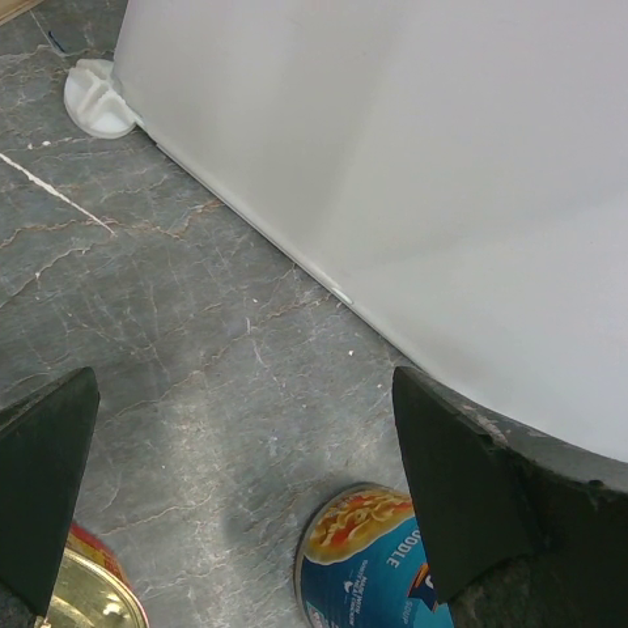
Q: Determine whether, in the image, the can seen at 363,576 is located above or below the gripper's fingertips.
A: below
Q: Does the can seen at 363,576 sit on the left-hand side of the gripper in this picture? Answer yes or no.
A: no
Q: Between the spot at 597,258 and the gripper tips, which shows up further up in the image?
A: the spot at 597,258
